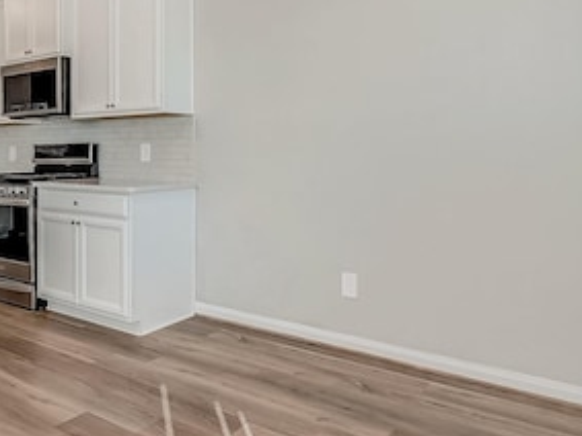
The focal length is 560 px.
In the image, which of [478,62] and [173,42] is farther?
[173,42]

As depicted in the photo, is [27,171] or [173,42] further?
[27,171]

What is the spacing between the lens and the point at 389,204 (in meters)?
3.22

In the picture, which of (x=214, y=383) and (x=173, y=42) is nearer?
(x=214, y=383)

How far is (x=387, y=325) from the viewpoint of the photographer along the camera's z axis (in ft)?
10.8

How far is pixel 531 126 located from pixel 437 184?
489 mm

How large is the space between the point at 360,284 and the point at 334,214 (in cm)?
40

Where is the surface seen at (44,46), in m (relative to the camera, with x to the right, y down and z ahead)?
(-1.84, -1.29, 3.83)

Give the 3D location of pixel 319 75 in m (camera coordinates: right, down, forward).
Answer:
(0.15, -0.84, 3.32)

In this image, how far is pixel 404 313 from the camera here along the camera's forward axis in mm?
3241

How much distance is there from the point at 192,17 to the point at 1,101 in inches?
75.1

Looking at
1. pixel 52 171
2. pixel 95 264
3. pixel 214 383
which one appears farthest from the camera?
pixel 52 171

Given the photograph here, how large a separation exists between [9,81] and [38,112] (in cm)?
50

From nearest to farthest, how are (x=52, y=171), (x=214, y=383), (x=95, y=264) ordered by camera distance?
(x=214, y=383), (x=95, y=264), (x=52, y=171)

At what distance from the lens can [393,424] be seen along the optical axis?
2562mm

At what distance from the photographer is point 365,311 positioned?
11.0 ft

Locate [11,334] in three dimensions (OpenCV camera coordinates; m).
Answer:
(-1.69, 0.72, 3.22)

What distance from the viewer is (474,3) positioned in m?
2.92

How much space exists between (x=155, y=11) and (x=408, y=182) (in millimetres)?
1862

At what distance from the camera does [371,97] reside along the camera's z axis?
10.5ft

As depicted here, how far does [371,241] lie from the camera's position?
10.8 feet

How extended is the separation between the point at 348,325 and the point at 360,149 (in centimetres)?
99

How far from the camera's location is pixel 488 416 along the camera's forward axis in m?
2.73
